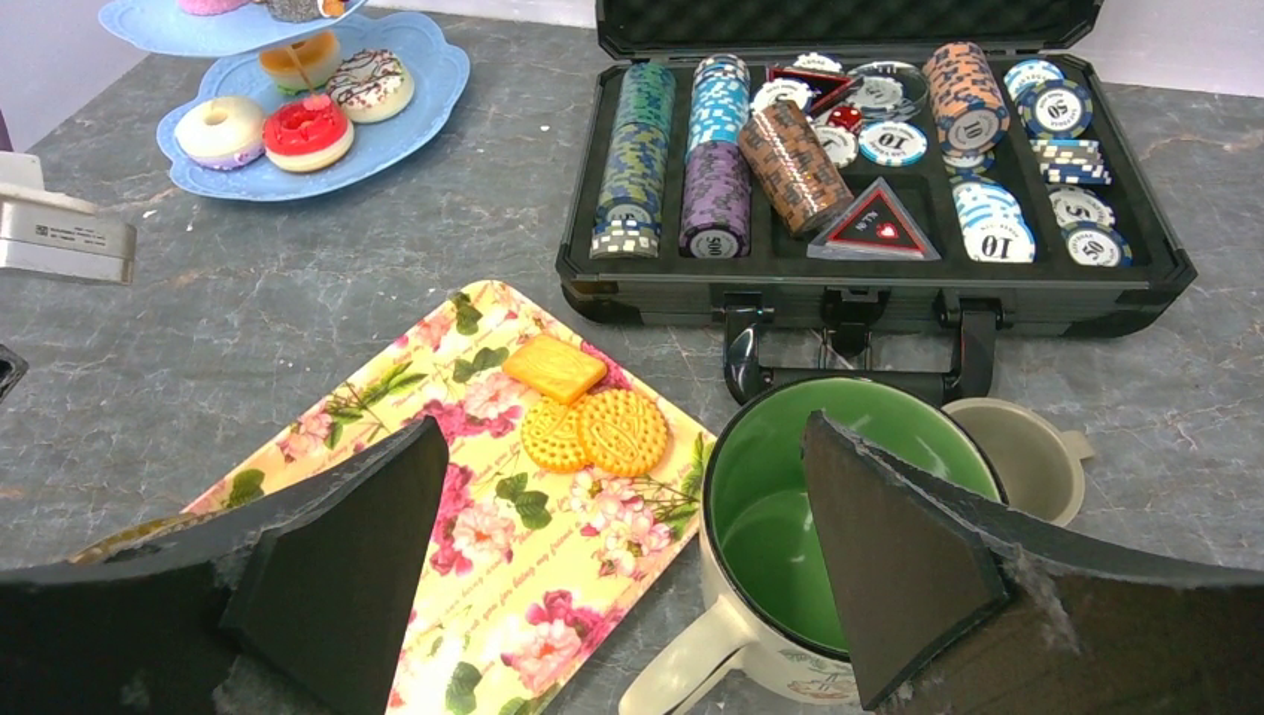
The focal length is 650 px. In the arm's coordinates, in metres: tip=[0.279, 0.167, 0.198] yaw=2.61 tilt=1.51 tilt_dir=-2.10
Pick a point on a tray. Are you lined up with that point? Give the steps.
Tray: pixel (546, 574)
Where the gripper would land if lowered straight down: (664, 627)
Gap right in the picture ≈ -0.058 m
Gap up in the picture ≈ 0.025 m
Picture right, in the arm's axes = (cos(yaw), sin(yaw)) = (cos(2.61), sin(2.61)) = (-0.862, 0.507)
Picture up, in the arm's axes = (-sin(yaw), cos(yaw)) = (-0.507, -0.862)
Move = gap right · picture right + gap up · picture up = -0.058 · (-0.862, 0.507) + 0.025 · (-0.507, -0.862) = (0.037, -0.051) m
New position = tip + move = (0.279, 0.167) + (0.037, -0.051) = (0.316, 0.116) m
Length of the move = √(0.037² + (-0.051)²) = 0.063 m
Lined up (within 0.02 m)? 0.063 ≥ 0.02, so no
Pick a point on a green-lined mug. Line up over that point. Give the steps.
Green-lined mug: pixel (765, 632)
Where the gripper would land if lowered straight down: (664, 627)
Gap right in the picture ≈ 0.036 m
Gap up in the picture ≈ -0.025 m
Picture right, in the arm's axes = (cos(yaw), sin(yaw)) = (cos(2.61), sin(2.61)) = (-0.862, 0.507)
Picture up, in the arm's axes = (-sin(yaw), cos(yaw)) = (-0.507, -0.862)
Move = gap right · picture right + gap up · picture up = 0.036 · (-0.862, 0.507) + (-0.025) · (-0.507, -0.862) = (-0.018, 0.040) m
New position = tip + move = (0.279, 0.167) + (-0.018, 0.040) = (0.261, 0.207) m
Length of the move = √((-0.018)² + 0.040²) = 0.044 m
Lined up already (within 0.02 m)? 0.044 ≥ 0.02, so no
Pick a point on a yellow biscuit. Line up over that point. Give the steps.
Yellow biscuit: pixel (559, 371)
Where the gripper would land if lowered straight down: (664, 627)
Gap right in the picture ≈ -0.053 m
Gap up in the picture ≈ 0.132 m
Picture right, in the arm's axes = (cos(yaw), sin(yaw)) = (cos(2.61), sin(2.61)) = (-0.862, 0.507)
Picture up, in the arm's axes = (-sin(yaw), cos(yaw)) = (-0.507, -0.862)
Move = gap right · picture right + gap up · picture up = -0.053 · (-0.862, 0.507) + 0.132 · (-0.507, -0.862) = (-0.021, -0.141) m
New position = tip + move = (0.279, 0.167) + (-0.021, -0.141) = (0.258, 0.026) m
Length of the move = √((-0.021)² + (-0.141)²) = 0.143 m
Lined up already (within 0.02 m)? 0.143 ≥ 0.02, so no
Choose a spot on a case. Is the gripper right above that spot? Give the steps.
Case: pixel (954, 297)
Where the gripper would land if lowered straight down: (664, 627)
Gap right in the picture ≈ 0.159 m
Gap up in the picture ≈ 0.147 m
Picture right, in the arm's axes = (cos(yaw), sin(yaw)) = (cos(2.61), sin(2.61)) = (-0.862, 0.507)
Picture up, in the arm's axes = (-sin(yaw), cos(yaw)) = (-0.507, -0.862)
Move = gap right · picture right + gap up · picture up = 0.159 · (-0.862, 0.507) + 0.147 · (-0.507, -0.862) = (-0.212, -0.046) m
New position = tip + move = (0.279, 0.167) + (-0.212, -0.046) = (0.067, 0.121) m
Length of the move = √((-0.212)² + (-0.046)²) = 0.217 m
Lined up (within 0.02 m)? 0.217 ≥ 0.02, so no
